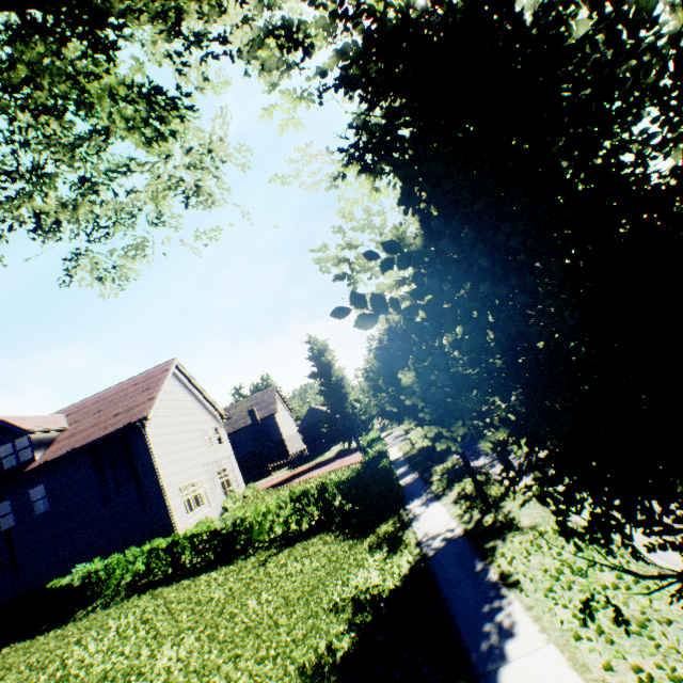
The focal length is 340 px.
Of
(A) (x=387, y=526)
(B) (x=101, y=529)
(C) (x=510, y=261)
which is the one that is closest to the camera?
(C) (x=510, y=261)

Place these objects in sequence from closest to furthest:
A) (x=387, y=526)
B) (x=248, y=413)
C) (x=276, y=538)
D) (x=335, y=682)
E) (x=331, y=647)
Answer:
1. (x=335, y=682)
2. (x=331, y=647)
3. (x=387, y=526)
4. (x=276, y=538)
5. (x=248, y=413)

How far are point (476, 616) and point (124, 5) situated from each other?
10.9 meters

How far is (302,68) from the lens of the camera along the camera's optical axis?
259 cm

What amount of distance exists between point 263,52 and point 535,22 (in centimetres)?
195

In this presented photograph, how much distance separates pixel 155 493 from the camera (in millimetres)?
18203

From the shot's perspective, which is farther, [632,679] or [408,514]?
[408,514]

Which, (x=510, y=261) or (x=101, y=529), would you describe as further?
(x=101, y=529)

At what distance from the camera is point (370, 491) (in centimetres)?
1316

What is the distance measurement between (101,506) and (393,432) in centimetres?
2790

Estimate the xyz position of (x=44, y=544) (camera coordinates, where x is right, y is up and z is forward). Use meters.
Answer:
(-15.73, -10.76, 18.08)

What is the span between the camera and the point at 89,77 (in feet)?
13.0

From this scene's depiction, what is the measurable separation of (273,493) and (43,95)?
2482 cm

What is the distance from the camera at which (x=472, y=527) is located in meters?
8.62

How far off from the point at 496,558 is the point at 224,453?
23800 mm

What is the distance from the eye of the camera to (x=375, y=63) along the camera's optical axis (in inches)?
95.9

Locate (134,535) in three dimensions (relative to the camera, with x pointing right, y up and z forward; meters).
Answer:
(-10.80, -10.13, 17.86)

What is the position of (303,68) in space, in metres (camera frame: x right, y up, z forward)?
(-0.29, 2.07, 2.59)

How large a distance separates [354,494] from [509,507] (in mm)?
6581

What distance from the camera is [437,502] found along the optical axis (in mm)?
11492

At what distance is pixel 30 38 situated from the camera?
143 inches

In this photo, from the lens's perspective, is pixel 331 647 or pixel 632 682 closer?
pixel 632 682

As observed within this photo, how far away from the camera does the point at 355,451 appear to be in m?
35.6
